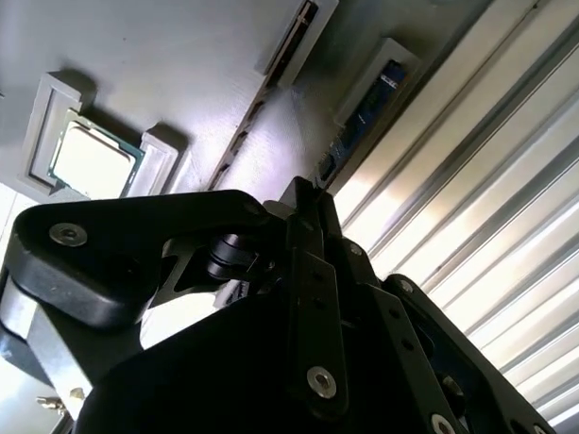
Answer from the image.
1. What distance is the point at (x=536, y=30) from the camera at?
approx. 5.9 inches
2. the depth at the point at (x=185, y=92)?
approx. 6.5 inches
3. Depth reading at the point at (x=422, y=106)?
approx. 6.5 inches
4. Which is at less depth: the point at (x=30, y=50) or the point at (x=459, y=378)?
the point at (x=459, y=378)
